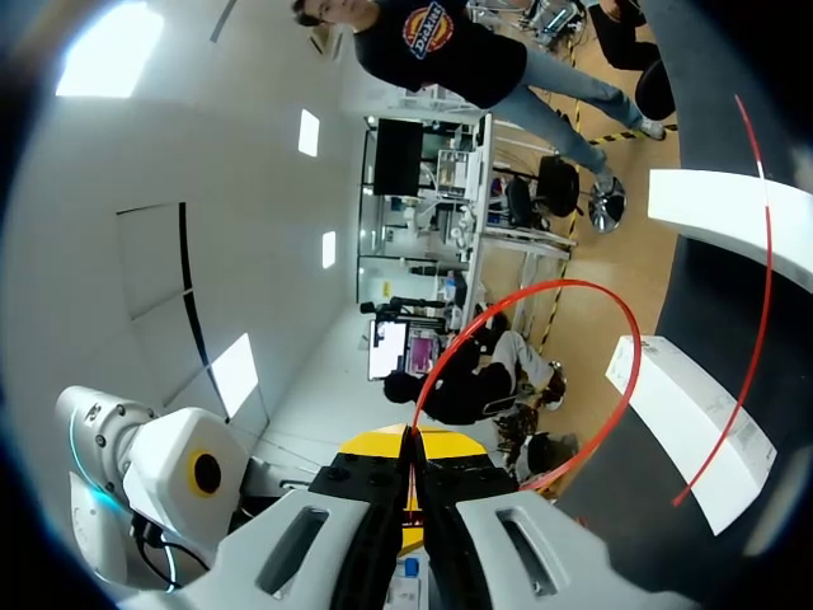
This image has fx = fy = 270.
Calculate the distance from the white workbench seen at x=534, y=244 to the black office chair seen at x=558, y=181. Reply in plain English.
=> Straight line: 54.2 cm.
